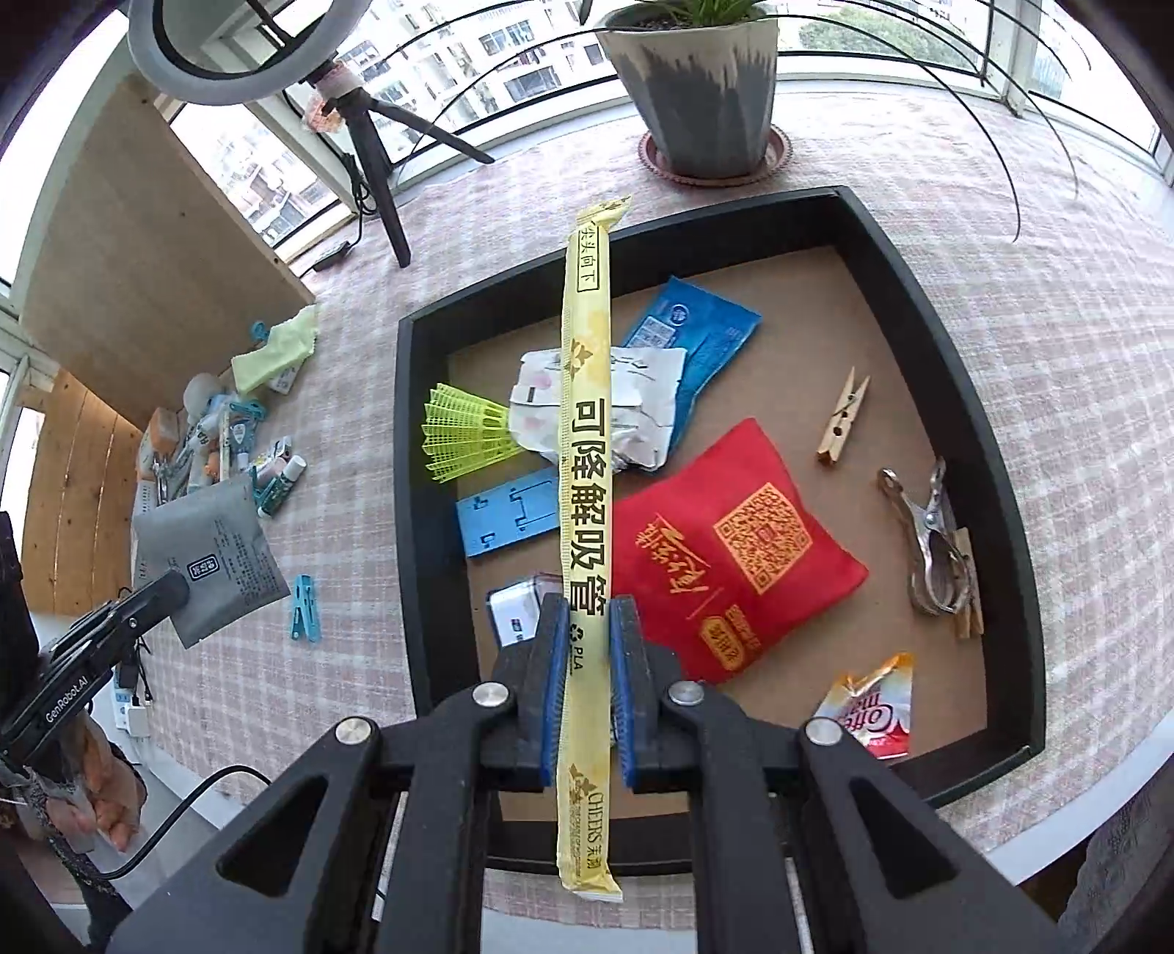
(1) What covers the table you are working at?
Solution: A checked tablecloth
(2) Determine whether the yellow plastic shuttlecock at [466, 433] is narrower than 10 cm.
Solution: yes
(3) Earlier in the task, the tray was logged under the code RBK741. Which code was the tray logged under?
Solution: RBK741
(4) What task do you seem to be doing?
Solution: Sorting small items with grippers
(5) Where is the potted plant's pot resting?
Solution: The pot is resting on a round reddish saucer.
